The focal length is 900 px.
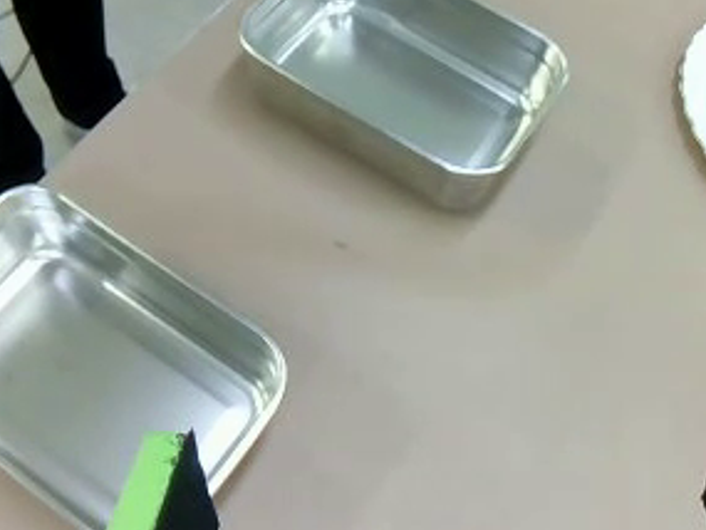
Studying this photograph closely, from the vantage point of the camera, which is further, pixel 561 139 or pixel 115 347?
pixel 561 139

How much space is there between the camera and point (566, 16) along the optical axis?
0.632m

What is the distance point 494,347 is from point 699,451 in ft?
0.441

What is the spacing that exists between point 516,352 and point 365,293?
9.2 cm

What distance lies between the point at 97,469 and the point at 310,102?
23.9 centimetres

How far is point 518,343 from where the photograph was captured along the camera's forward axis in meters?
0.503

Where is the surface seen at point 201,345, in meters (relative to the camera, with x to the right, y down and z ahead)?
(-0.080, 0.043, 0.472)

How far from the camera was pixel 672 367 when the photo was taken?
1.658ft

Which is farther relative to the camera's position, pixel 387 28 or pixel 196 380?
pixel 387 28

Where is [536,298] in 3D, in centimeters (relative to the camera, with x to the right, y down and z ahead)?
(10.7, 2.0, 51.8)

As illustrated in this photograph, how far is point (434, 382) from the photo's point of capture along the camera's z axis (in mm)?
487

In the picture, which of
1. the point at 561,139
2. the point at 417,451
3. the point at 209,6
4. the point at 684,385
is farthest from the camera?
the point at 209,6

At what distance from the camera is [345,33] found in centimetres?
59.3

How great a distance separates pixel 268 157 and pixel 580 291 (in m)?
0.205

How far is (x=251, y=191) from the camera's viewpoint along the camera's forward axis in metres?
0.530

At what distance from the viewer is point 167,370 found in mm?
475

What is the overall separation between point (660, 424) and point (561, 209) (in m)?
0.148

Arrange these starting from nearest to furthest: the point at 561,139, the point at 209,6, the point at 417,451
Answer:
the point at 417,451
the point at 561,139
the point at 209,6

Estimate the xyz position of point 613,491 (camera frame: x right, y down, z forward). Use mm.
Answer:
(140, 125, 467)

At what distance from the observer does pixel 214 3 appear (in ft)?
5.882

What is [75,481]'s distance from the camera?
440 mm

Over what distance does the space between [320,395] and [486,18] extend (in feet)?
0.850

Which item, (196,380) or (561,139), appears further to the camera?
(561,139)
